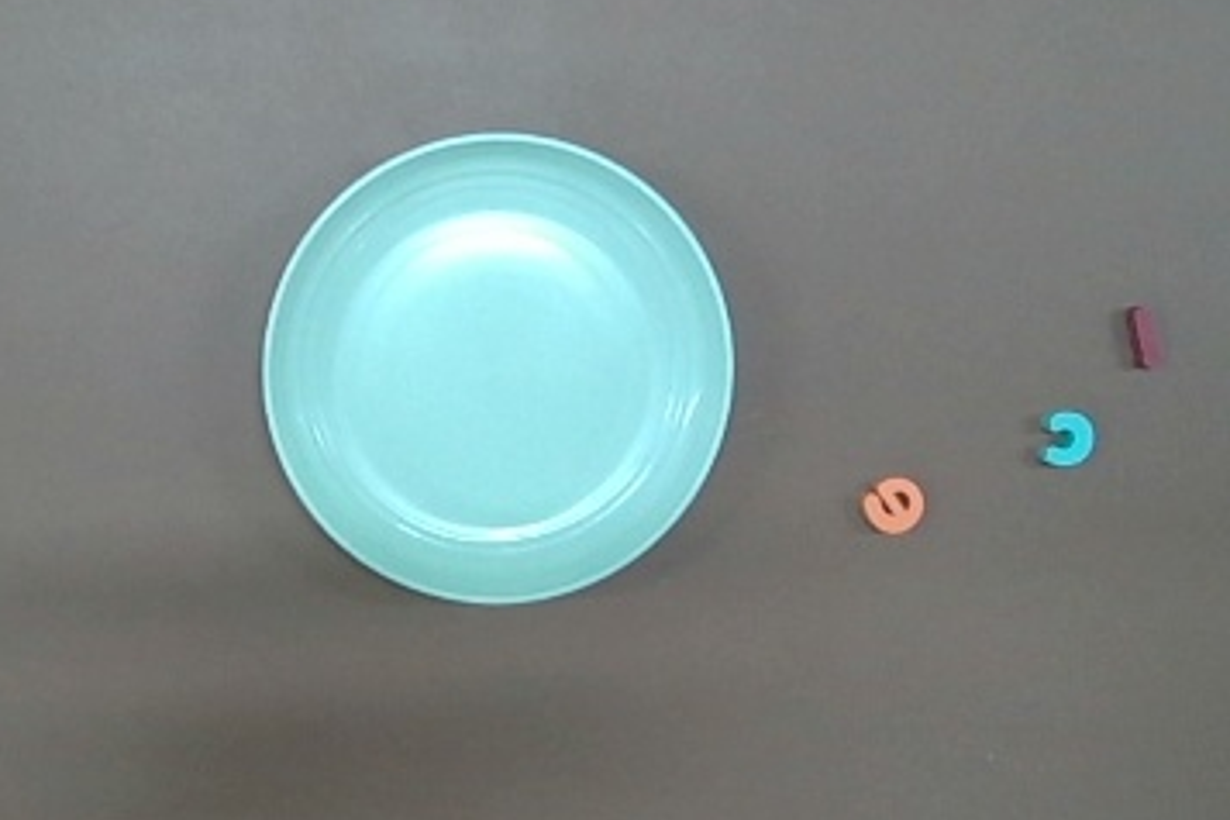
* **the green plate real width:** 19.5 cm
* **the green plate camera range:** 57.6 cm
